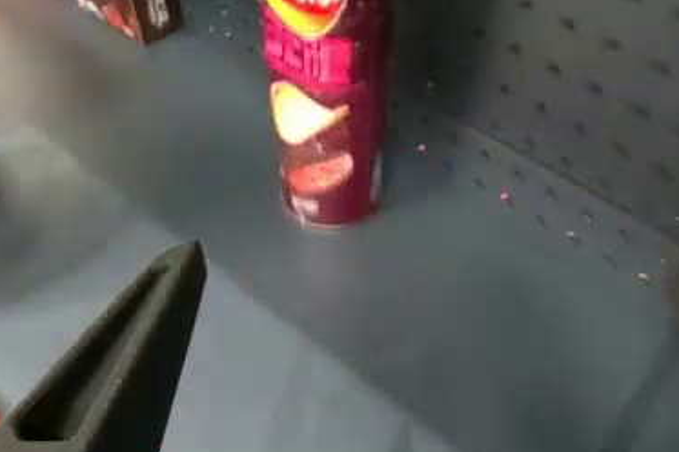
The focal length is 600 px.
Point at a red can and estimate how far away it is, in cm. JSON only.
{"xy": [323, 88], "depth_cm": 30.8}
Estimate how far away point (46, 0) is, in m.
0.512
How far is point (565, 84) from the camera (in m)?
0.328
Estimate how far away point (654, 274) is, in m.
0.382
